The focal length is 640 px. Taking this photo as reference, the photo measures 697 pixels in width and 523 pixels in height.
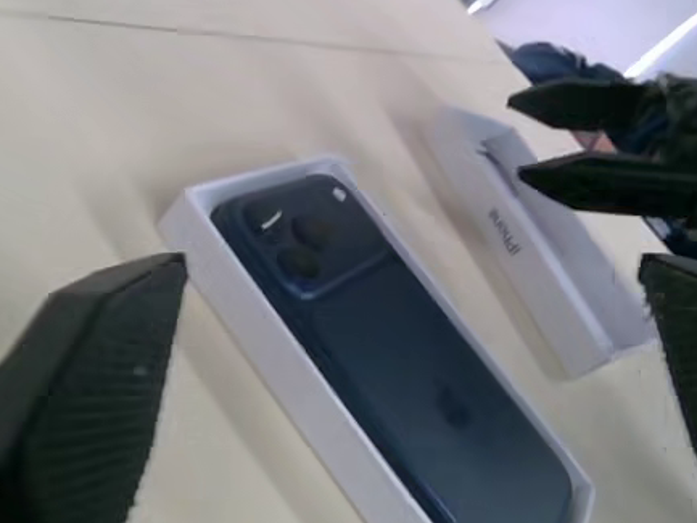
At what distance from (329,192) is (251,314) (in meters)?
0.078

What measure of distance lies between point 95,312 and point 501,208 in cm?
30.2

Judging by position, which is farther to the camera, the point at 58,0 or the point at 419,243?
the point at 419,243

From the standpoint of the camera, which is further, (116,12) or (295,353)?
(116,12)

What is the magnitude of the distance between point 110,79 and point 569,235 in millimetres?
285

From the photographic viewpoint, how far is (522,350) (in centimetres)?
30.0

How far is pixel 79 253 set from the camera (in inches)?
6.73

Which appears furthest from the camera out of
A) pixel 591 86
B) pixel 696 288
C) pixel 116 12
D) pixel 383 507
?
pixel 591 86

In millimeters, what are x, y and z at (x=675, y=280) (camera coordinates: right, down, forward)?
(47, 3, 89)

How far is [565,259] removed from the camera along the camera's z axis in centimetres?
38.4

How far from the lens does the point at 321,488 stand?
0.179 m

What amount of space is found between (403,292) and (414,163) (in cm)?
11.7

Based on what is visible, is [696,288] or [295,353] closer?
[696,288]

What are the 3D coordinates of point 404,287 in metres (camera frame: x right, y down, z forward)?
(0.022, 0.010, 0.243)

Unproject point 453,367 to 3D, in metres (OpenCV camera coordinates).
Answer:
(0.038, 0.039, 0.231)

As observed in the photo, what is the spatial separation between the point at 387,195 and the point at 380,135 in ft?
0.145

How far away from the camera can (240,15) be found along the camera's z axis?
304 millimetres

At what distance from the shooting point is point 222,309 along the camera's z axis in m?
0.188

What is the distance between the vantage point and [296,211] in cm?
22.4

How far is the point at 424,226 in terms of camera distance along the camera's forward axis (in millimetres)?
307

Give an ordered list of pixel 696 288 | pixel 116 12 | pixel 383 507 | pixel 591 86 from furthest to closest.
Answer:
pixel 591 86, pixel 116 12, pixel 383 507, pixel 696 288

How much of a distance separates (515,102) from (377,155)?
3.39 inches

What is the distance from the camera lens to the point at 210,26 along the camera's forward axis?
10.99 inches
